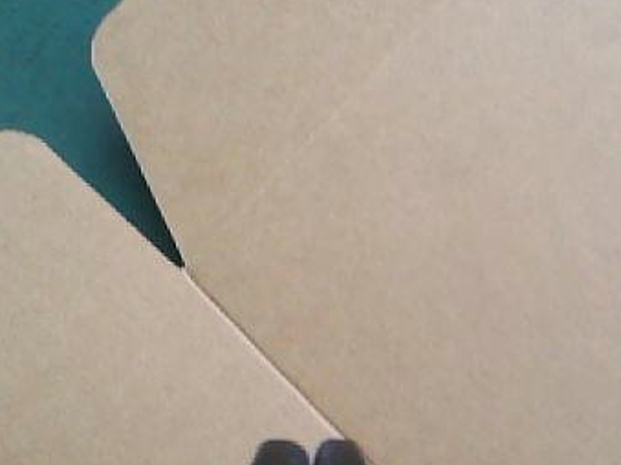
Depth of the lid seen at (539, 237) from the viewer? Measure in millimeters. 305
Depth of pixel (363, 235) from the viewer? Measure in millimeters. 319
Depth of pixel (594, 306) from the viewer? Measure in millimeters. 297
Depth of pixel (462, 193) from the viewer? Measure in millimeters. 314
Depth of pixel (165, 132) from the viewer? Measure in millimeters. 347
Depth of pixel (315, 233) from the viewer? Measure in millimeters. 324
